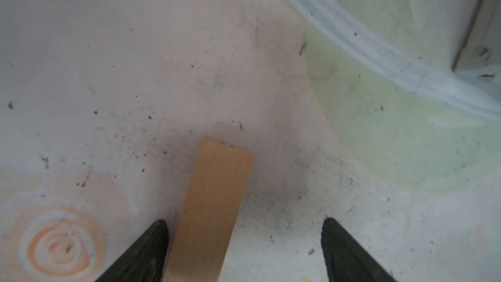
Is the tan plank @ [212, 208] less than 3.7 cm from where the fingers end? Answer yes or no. Yes.
